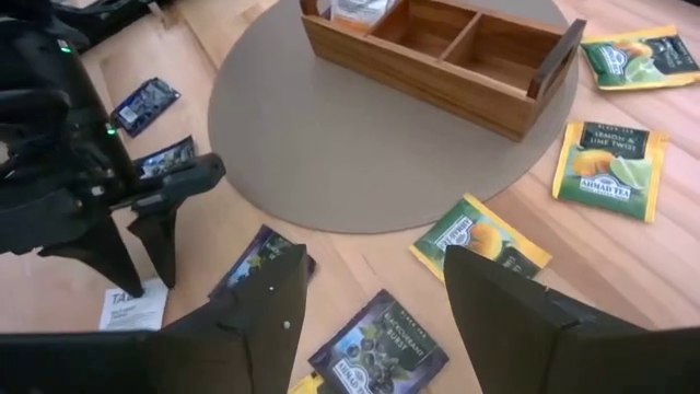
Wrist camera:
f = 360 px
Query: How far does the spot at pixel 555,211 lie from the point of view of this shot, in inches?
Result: 10.4 in
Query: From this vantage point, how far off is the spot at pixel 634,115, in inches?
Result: 11.1 in
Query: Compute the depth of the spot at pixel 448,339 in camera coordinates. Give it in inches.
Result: 9.5 in
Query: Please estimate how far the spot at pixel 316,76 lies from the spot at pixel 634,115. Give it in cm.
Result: 29.2 cm
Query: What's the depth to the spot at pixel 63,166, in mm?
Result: 228 mm
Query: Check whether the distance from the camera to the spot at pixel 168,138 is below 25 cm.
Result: no
